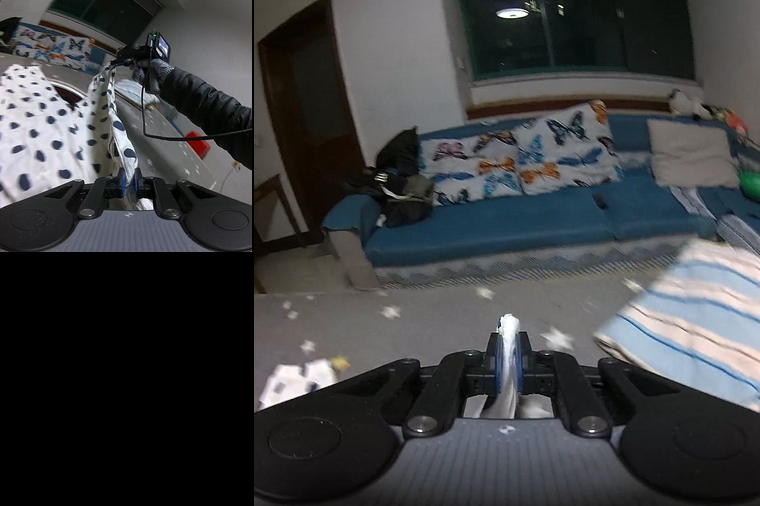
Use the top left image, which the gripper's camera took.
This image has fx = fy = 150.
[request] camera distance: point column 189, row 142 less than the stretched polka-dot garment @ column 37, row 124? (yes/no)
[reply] No.
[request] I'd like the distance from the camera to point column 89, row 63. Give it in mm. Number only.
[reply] 1916
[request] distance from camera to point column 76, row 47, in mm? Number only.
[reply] 1644
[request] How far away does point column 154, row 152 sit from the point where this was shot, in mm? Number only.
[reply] 412
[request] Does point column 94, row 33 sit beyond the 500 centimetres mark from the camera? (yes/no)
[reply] No.
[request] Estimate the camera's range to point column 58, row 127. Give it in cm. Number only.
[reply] 25.6
